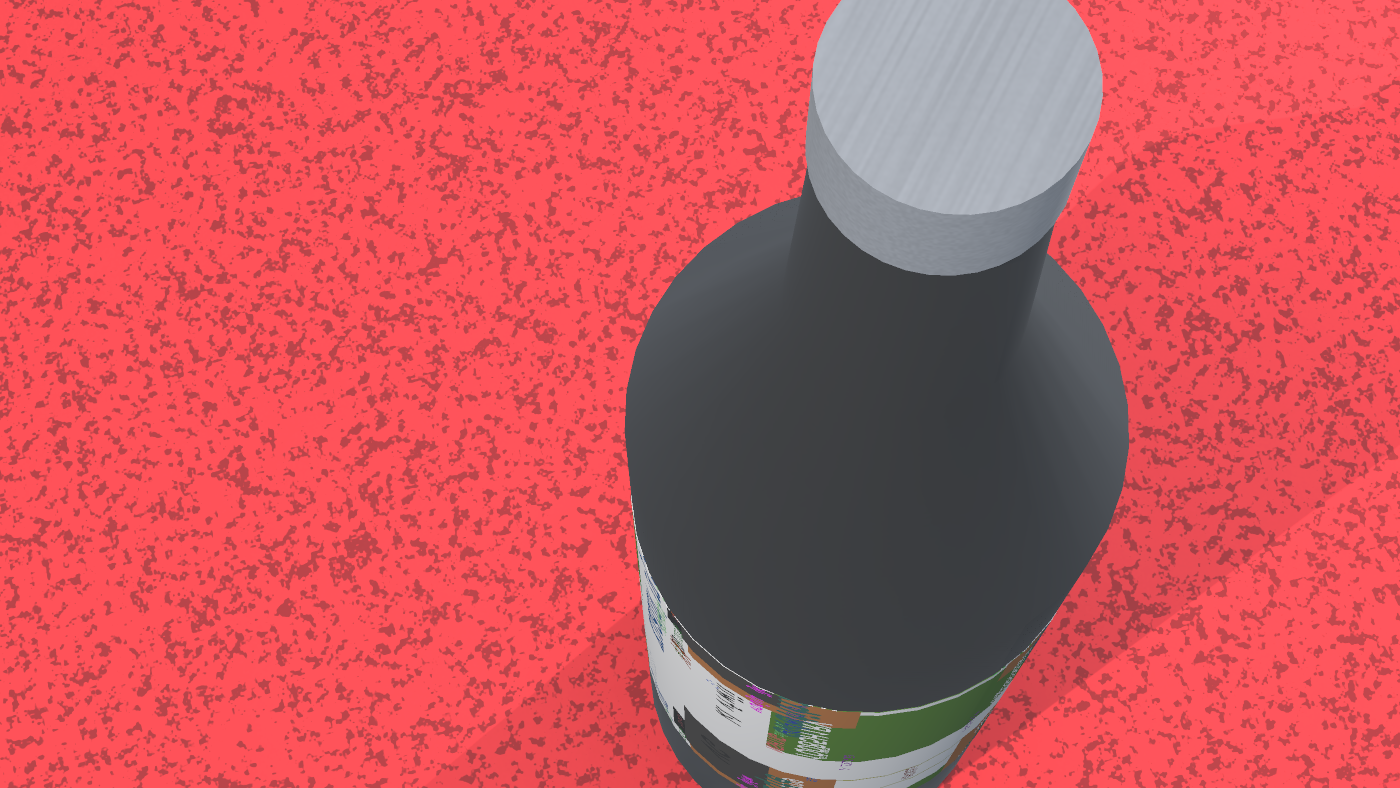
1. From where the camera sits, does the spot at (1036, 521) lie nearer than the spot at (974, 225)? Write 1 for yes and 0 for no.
0
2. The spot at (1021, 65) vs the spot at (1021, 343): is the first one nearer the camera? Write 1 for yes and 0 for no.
1
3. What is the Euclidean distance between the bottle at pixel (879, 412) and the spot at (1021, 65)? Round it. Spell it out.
seven centimetres
